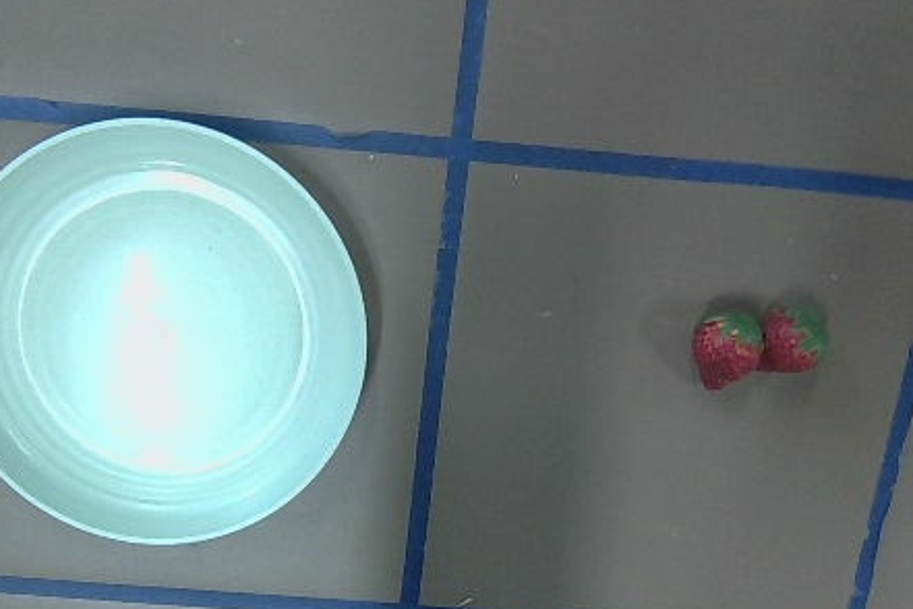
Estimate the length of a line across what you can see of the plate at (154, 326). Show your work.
True size ~ 19.6 cm
Edge pixels: (151, 121), (151, 541)
Size in pixels = 541 - 121 = 420 px
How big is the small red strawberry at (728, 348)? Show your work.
True size ~ 3.1 cm
Edge pixels: (694, 357), (762, 340)
Size in pixels = sqrt((762 - 694)**2 + (357 - 340)**2) = 70 px
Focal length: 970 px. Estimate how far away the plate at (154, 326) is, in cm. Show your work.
Distance = focal length * true size / size in pixels = 970 * 19.6 / 420 = 45.3 cm
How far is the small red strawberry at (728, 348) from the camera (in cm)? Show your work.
Distance = focal length * true size / size in pixels = 970 * 3.1 / 70 = 43.0 cm
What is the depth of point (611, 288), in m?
0.47
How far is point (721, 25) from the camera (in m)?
0.44
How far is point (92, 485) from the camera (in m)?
0.47
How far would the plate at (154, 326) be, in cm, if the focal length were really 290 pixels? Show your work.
Distance = focal length * true size / size in pixels = 290 * 19.6 / 420 = 13.5 cm
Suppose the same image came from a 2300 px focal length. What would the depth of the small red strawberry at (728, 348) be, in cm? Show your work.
Distance = focal length * true size / size in pixels = 2300 * 3.1 / 70 = 101.9 cm
